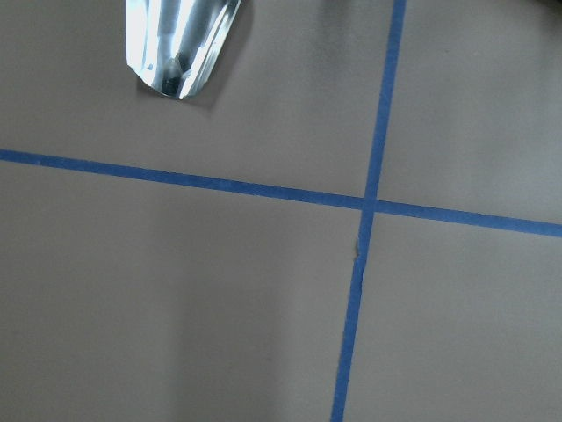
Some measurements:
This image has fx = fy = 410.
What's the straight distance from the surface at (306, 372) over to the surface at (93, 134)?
272 mm.
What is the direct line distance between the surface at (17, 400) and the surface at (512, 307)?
429 mm.
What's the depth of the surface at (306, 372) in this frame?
337 mm.
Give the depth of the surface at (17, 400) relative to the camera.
356 mm.
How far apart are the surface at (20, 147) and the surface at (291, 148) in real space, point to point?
239 mm.
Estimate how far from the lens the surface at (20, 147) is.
358 mm.
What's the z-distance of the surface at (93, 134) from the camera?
352 mm.
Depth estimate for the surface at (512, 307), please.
324 mm.
